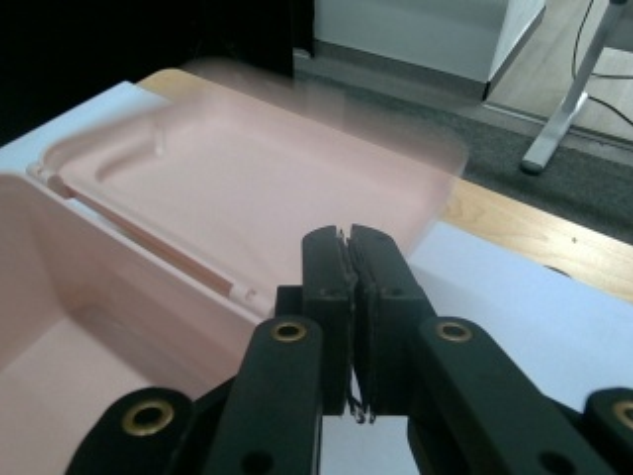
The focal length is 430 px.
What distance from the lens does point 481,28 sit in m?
1.451

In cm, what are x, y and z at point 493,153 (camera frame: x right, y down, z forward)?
(57.5, -27.4, 140.6)

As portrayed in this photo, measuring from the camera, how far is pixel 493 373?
0.060 meters

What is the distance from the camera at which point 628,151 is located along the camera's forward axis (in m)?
1.390

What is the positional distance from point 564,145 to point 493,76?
0.376m

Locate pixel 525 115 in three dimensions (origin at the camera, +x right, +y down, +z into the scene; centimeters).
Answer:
(73.7, -43.1, 152.8)

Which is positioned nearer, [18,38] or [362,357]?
[362,357]

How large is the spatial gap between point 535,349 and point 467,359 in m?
0.261

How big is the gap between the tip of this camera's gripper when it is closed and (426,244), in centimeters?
25.1

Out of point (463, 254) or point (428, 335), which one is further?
point (463, 254)

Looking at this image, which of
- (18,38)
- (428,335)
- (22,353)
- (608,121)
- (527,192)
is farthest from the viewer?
(608,121)

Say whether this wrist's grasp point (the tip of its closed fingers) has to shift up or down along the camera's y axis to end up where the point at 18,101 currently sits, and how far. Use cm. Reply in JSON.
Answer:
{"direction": "up", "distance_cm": 28.5}

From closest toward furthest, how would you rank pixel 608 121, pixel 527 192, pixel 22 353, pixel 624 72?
1. pixel 22 353
2. pixel 527 192
3. pixel 608 121
4. pixel 624 72

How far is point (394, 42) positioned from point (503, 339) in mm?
1600

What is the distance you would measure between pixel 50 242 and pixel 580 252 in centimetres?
40.1

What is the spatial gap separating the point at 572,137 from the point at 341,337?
1.645 meters

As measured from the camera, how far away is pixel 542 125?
148.8cm

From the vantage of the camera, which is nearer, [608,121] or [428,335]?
[428,335]

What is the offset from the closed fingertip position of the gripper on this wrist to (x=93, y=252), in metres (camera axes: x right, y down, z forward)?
(-0.134, 0.002, 0.130)

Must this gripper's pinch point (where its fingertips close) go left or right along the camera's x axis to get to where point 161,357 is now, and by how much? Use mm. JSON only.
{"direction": "left", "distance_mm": 112}

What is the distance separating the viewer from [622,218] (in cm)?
120.5

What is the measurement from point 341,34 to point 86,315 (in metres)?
1.720

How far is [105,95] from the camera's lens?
0.509 meters

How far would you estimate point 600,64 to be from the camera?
174.1cm

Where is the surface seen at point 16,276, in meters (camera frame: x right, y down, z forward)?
(-0.192, 0.025, 0.269)

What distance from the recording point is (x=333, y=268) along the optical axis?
0.298ft

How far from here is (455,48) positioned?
5.066 feet
